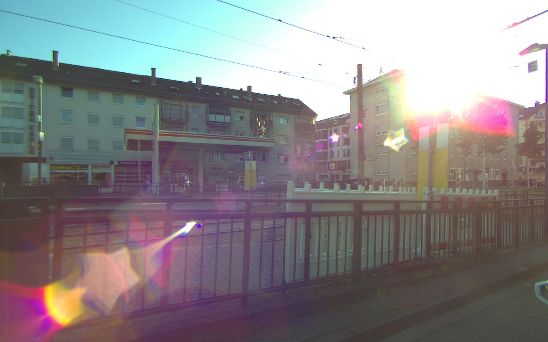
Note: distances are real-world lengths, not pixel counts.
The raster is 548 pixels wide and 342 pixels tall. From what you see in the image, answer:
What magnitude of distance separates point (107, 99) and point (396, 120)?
3612 cm

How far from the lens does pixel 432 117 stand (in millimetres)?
20093

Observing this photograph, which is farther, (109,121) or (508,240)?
(109,121)

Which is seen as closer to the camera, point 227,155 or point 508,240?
point 508,240

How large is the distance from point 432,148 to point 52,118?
37799mm

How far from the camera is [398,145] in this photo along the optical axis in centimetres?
3697

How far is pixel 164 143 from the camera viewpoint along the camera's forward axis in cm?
2804

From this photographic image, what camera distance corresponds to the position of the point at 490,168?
1944 inches

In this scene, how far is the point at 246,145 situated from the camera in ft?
101

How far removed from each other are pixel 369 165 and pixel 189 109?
26.4m

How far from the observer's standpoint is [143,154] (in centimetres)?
3493

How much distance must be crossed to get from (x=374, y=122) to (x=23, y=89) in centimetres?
4214

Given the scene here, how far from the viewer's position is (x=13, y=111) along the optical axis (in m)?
29.1

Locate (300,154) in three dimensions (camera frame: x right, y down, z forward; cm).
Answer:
(144, -104, 1619)

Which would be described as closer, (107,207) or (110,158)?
(107,207)

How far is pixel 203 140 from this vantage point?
81.3 ft

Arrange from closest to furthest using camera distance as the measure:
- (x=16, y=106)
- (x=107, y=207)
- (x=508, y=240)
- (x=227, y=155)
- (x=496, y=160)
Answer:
(x=508, y=240) < (x=107, y=207) < (x=16, y=106) < (x=227, y=155) < (x=496, y=160)

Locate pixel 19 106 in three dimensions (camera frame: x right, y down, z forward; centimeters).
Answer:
(-2678, -669, 2937)

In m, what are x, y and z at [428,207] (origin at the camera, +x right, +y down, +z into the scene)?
(2.34, 0.51, 4.30)

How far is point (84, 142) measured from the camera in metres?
32.0

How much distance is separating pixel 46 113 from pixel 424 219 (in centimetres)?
3832

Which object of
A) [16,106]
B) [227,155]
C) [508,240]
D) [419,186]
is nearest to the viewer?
[419,186]

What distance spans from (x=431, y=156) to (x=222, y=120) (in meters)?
35.8
